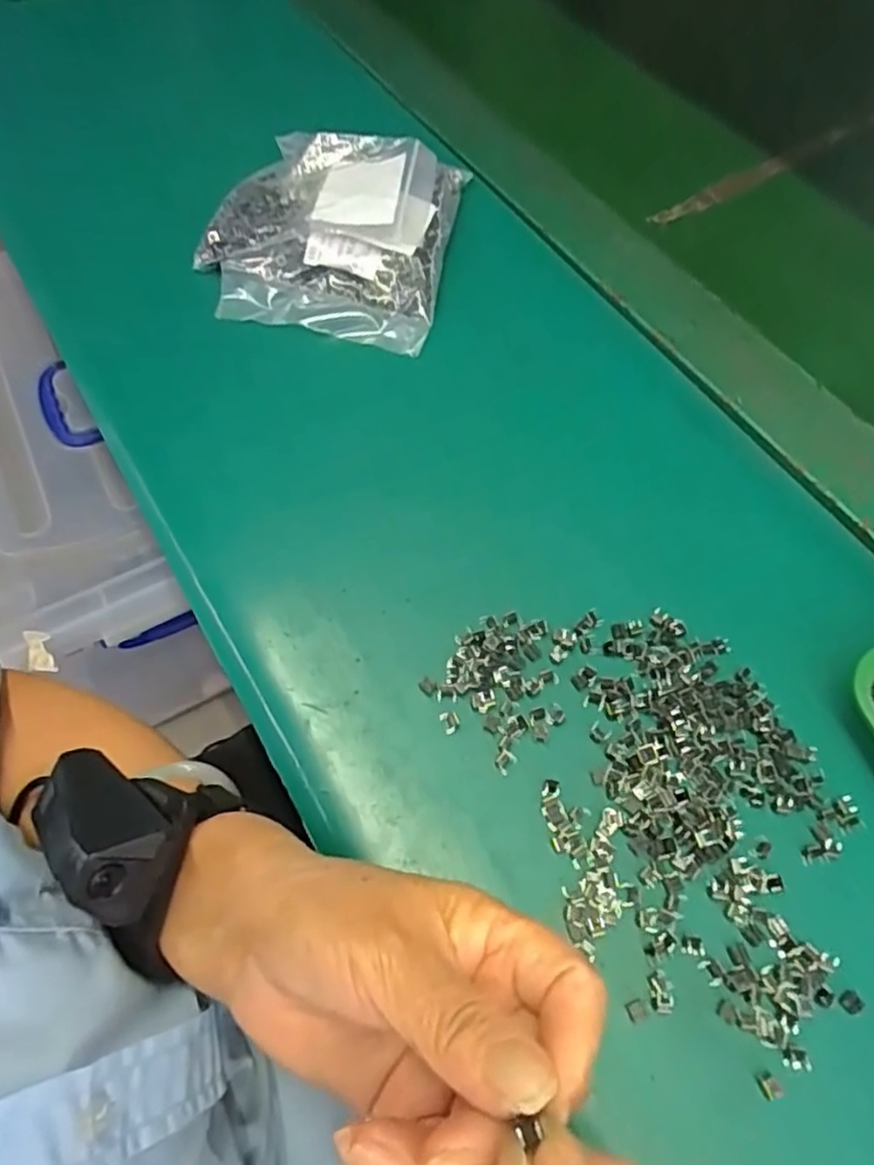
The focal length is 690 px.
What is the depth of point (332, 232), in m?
0.416
